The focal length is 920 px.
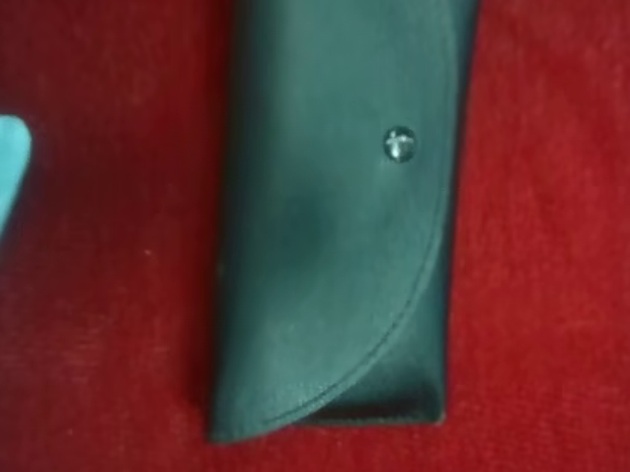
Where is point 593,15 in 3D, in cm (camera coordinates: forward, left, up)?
(26.9, -8.1, 6.4)

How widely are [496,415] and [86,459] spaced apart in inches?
4.92

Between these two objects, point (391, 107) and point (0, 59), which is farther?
point (0, 59)

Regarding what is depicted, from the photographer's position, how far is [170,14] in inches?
10.99

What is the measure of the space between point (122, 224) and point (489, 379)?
0.392 feet

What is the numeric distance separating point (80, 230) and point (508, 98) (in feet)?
0.437

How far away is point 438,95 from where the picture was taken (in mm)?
248

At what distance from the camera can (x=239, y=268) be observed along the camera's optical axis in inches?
9.80

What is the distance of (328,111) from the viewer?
0.245 meters

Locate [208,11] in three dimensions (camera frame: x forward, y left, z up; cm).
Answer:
(27.8, 3.1, 6.6)

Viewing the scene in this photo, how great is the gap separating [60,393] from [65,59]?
3.91 inches

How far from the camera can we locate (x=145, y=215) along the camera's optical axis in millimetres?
281

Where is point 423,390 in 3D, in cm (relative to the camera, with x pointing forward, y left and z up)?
(26.1, -3.1, -4.4)

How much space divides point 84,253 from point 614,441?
169 millimetres

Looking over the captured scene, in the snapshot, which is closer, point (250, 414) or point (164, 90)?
point (250, 414)

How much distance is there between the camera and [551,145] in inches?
10.67

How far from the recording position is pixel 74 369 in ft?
0.929

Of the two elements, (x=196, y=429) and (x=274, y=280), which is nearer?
(x=274, y=280)

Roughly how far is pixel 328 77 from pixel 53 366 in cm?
12.2

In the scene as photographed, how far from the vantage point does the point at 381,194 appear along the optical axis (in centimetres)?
24.6

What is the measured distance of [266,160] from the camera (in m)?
0.246
